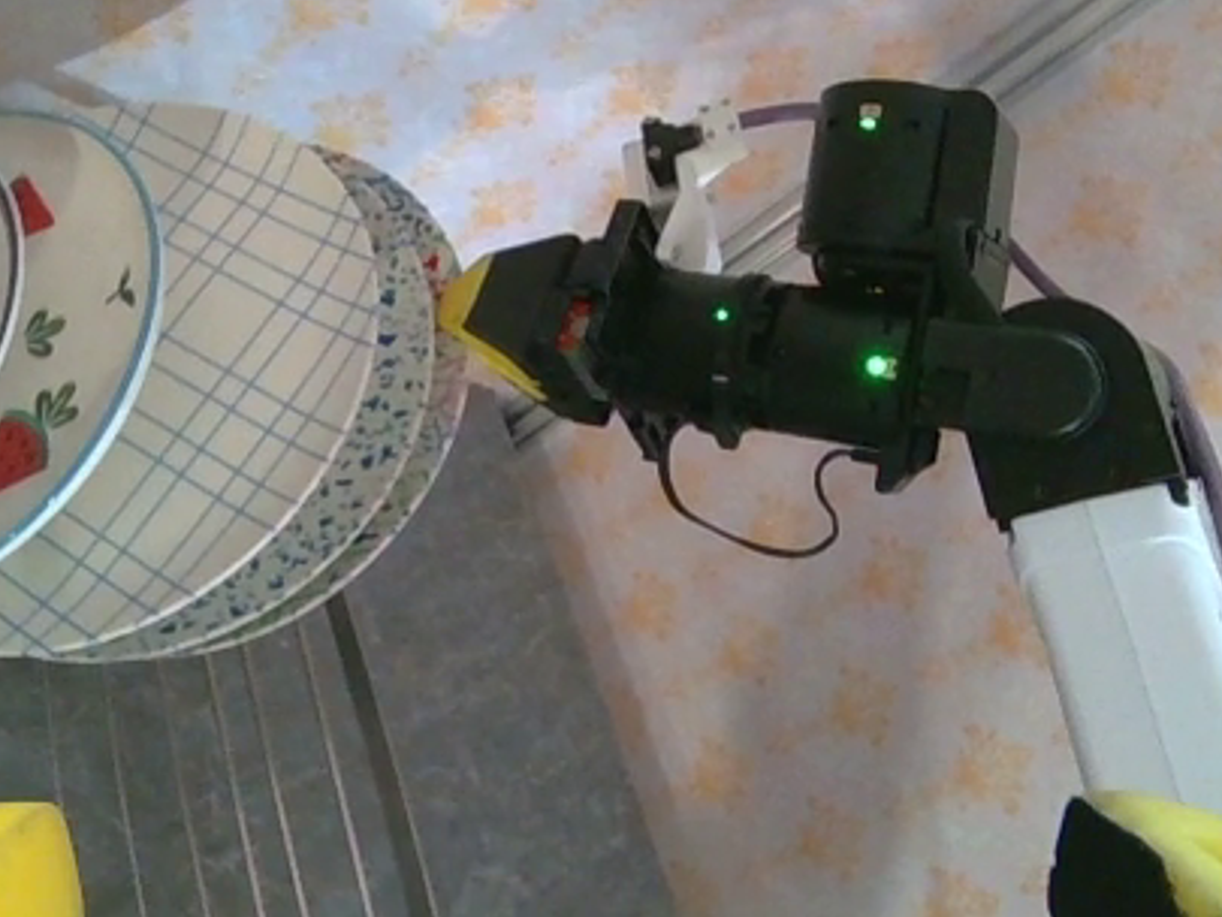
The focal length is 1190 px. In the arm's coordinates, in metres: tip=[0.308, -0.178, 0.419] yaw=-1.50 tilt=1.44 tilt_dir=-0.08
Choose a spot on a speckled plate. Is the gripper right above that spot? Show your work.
Speckled plate: pixel (336, 514)
Spot straight below the gripper: below the image
Error right in the image ≈ 0.101 m
Error up in the image ≈ 0.281 m
Image right, in the arm's axes = (cos(yaw), sin(yaw)) = (cos(-1.50), sin(-1.50)) = (0.071, -0.997)
Image up, in the arm's axes = (-sin(yaw), cos(yaw)) = (0.997, 0.071)
Move = error right · image right + error up · image up = 0.101 · (0.071, -0.997) + 0.281 · (0.997, 0.071) = (0.287, -0.081) m
New position = tip + move = (0.308, -0.178) + (0.287, -0.081) = (0.595, -0.259) m
Length of the move = √(0.287² + (-0.081)²) = 0.298 m
Lined up (within 0.02 m)? 0.298 ≥ 0.02, so no
